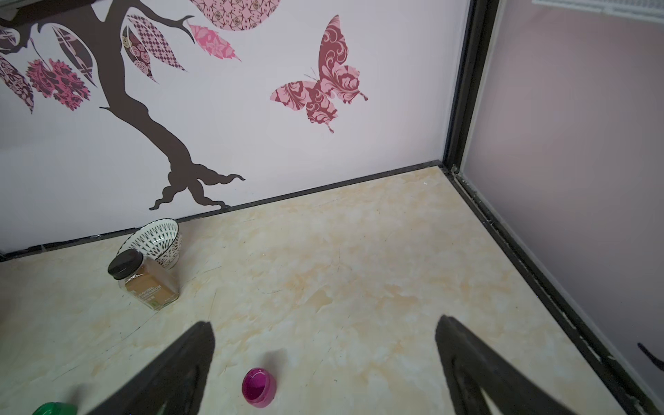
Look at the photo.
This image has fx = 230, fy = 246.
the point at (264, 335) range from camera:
0.337 m
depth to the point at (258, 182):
0.560 m
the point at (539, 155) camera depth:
0.347 m
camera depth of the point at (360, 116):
0.481 m
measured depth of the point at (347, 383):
0.278 m
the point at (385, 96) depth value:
0.460 m
